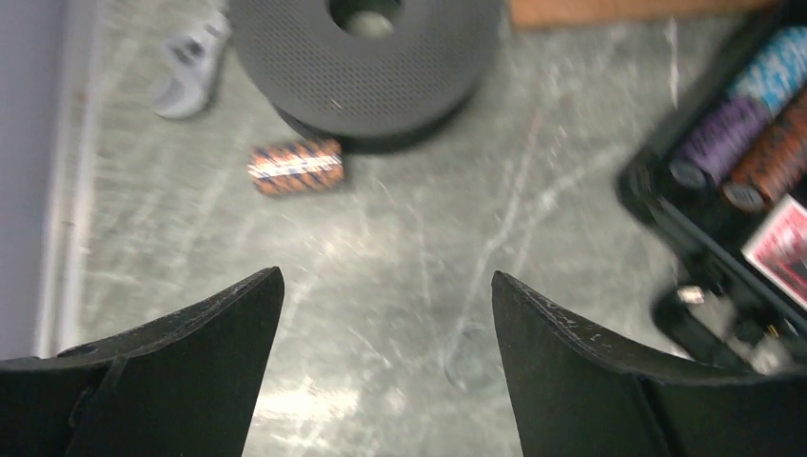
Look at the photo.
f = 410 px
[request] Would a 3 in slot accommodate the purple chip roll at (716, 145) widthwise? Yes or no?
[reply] Yes.
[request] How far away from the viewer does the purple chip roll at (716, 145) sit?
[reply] 12.2 in.
